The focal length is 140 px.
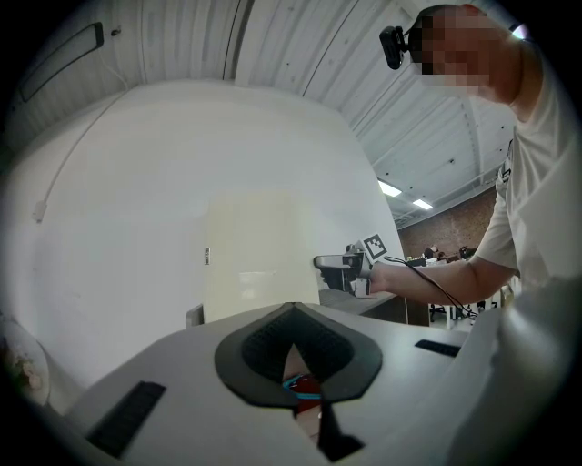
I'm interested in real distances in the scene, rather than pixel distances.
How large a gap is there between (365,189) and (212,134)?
833mm

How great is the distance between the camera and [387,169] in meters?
2.047

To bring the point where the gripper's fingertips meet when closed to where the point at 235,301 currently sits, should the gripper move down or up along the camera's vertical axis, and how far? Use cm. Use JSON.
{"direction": "down", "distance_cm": 8.7}

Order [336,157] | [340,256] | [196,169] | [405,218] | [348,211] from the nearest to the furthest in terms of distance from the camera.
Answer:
[340,256], [196,169], [348,211], [336,157], [405,218]

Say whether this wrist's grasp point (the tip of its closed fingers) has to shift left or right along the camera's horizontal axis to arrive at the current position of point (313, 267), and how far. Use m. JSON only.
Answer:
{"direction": "right", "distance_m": 0.042}

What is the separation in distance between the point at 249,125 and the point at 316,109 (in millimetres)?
757

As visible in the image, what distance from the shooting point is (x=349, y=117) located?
1.223 m

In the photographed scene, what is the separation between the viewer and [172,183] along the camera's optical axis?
0.364m

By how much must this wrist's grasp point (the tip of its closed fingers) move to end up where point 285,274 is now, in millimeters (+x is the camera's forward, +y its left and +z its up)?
(180, 20, -39)

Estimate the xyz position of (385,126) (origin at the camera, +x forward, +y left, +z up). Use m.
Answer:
(1.270, -1.177, 1.336)

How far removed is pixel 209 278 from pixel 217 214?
14.4cm

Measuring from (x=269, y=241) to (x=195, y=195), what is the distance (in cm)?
30.9

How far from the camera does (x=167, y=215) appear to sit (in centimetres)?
33.3

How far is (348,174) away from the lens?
0.712 metres

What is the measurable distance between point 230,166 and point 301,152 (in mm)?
355

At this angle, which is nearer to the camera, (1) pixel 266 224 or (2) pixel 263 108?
(1) pixel 266 224

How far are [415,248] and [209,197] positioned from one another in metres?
5.979

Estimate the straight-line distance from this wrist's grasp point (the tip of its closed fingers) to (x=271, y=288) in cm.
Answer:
18.3

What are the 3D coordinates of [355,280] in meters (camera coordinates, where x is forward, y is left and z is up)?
(0.306, -0.154, -0.118)

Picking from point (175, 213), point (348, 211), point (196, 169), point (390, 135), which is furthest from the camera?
point (390, 135)

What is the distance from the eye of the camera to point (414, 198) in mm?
3103

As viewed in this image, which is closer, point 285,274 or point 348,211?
point 285,274

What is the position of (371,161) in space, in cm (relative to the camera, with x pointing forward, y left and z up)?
(188.0, -128.2, 113.2)

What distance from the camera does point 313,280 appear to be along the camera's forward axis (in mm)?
300

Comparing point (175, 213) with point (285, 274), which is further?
point (175, 213)

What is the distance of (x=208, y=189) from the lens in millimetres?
405

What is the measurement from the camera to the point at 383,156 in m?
1.457
